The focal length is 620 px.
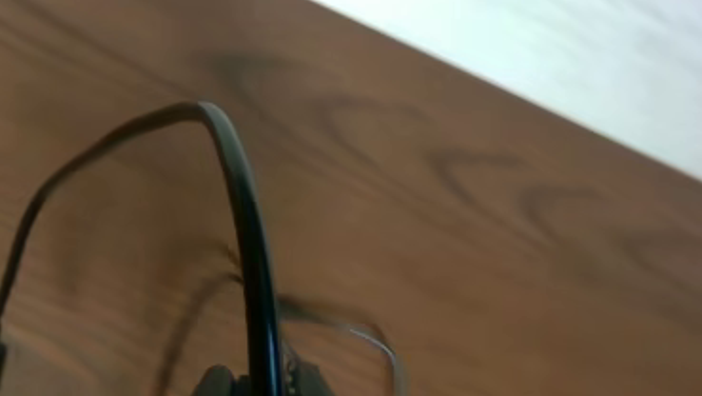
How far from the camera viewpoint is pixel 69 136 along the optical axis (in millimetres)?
411

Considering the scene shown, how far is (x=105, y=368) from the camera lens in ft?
1.23

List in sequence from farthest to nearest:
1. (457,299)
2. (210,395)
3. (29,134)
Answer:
(457,299) → (29,134) → (210,395)

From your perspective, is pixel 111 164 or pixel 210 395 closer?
pixel 210 395

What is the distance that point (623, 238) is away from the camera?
601 mm

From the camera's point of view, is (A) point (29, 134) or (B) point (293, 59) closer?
(A) point (29, 134)

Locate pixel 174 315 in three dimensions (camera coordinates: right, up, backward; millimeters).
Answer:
(-119, -78, -404)

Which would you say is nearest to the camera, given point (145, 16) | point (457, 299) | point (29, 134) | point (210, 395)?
point (210, 395)

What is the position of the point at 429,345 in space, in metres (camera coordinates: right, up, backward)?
(0.056, -0.110, -0.480)

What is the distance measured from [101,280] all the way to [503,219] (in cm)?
33.4

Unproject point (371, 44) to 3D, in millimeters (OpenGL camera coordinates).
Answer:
(17, 136, -554)

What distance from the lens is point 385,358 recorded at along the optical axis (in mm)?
461

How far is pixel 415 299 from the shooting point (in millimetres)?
488

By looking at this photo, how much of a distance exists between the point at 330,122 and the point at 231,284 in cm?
16.0

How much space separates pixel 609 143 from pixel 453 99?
0.17 m

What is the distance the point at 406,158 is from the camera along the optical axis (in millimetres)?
528

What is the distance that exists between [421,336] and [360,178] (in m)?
0.13

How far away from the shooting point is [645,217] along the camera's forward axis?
2.047 ft

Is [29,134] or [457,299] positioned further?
[457,299]

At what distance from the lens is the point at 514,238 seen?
549mm

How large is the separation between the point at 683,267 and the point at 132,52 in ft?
1.75

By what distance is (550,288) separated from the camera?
1.795ft

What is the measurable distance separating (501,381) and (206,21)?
366 millimetres
